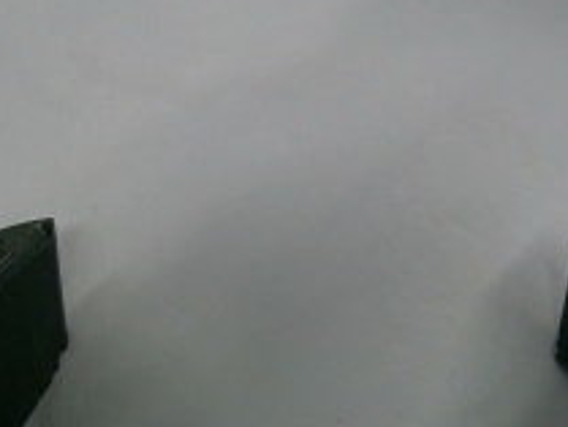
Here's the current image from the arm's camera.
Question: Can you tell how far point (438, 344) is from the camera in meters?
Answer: Approximately 0.104 m.

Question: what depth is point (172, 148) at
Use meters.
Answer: The camera is 0.120 m from point (172, 148).

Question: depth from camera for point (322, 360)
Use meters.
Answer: It's roughly 0.102 m from the lens.

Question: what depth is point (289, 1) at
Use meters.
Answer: Estimated at 0.141 m.

